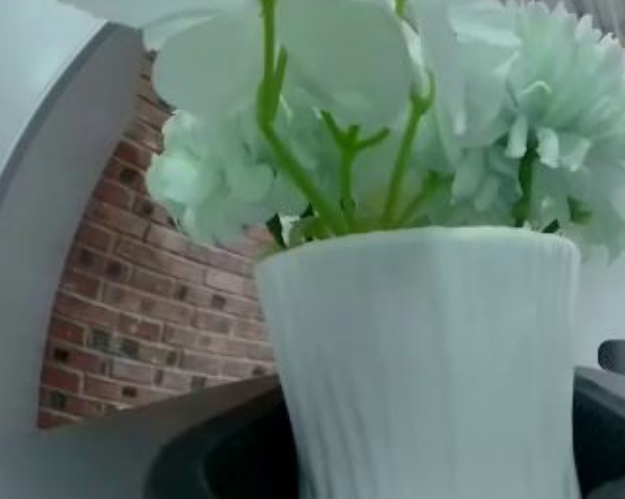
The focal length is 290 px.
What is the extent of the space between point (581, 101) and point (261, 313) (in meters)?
0.957

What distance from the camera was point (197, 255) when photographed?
0.871m

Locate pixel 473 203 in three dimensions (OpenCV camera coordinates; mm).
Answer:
(44, -13, 72)

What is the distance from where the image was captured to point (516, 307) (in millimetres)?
53

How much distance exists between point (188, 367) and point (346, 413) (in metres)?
0.890

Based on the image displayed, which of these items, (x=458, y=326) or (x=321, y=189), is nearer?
(x=458, y=326)

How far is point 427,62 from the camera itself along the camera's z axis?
6.3 centimetres

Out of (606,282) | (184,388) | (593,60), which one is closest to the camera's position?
(593,60)

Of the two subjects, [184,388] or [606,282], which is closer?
[184,388]

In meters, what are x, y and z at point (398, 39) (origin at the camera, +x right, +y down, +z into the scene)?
(0.017, -0.050, 0.058)

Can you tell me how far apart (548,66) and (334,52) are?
0.202 feet

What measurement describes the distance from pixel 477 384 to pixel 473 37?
3.48 inches

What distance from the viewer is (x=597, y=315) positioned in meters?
1.683

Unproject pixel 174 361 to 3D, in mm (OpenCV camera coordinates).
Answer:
(-388, 298, 812)

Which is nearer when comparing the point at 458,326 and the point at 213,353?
the point at 458,326

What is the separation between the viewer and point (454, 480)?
0.055m

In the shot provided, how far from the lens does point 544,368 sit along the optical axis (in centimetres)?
5.3

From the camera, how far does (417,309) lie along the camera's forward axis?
57 mm

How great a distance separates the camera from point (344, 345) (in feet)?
0.214

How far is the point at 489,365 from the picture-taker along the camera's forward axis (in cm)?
5.4

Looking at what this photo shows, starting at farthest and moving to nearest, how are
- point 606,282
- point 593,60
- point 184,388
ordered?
point 606,282
point 184,388
point 593,60

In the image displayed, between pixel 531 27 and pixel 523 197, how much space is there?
0.175 feet

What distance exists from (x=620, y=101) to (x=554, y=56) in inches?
1.05
